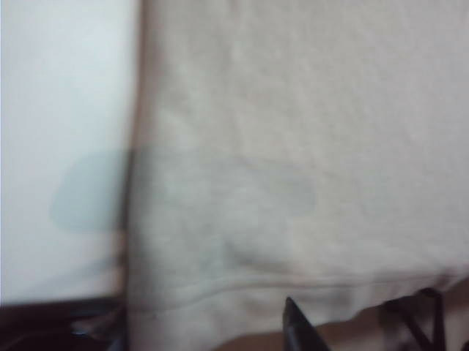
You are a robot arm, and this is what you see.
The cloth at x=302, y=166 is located 8.3 centimetres from the end effector's fingertips.
